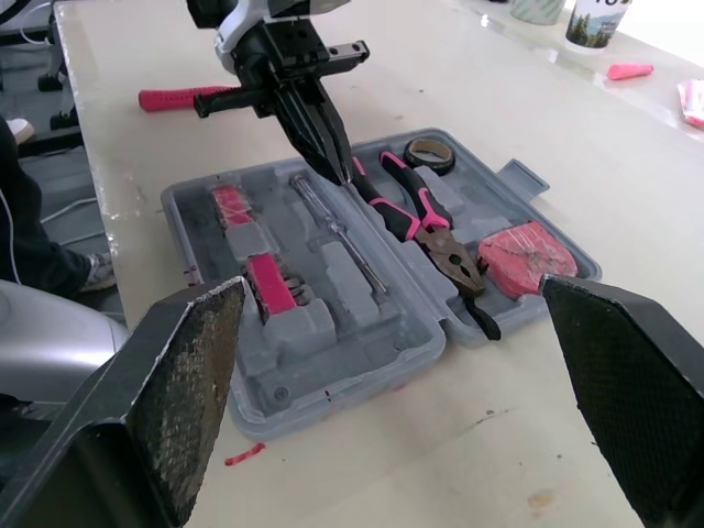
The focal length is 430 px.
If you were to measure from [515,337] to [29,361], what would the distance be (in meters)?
0.344

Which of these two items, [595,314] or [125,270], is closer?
[595,314]

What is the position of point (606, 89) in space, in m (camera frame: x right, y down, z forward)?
(0.331, -0.231, 0.558)

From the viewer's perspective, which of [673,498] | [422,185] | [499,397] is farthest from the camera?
[422,185]

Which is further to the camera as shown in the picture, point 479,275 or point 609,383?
point 479,275

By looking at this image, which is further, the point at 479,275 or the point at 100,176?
the point at 100,176

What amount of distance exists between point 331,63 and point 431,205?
11.7cm

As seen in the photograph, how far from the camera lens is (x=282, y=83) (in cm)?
25.9

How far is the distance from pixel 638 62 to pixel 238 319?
0.746 metres

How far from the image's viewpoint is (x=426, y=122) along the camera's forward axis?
0.438m

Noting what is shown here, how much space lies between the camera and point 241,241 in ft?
0.899

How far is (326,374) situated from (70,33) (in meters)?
0.568

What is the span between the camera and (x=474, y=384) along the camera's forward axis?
9.33 inches

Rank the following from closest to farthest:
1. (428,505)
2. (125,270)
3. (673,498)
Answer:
(673,498), (428,505), (125,270)

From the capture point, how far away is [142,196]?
325 millimetres

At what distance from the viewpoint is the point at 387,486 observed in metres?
0.199

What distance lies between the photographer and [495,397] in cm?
23.3

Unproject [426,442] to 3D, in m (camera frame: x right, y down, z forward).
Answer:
(0.036, 0.090, 0.214)

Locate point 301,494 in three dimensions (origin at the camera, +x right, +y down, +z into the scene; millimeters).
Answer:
(-25, 105, 193)

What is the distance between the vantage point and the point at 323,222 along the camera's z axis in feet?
0.983

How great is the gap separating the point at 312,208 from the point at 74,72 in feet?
1.177

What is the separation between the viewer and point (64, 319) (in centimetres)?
35.6

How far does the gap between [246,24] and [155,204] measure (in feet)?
0.482
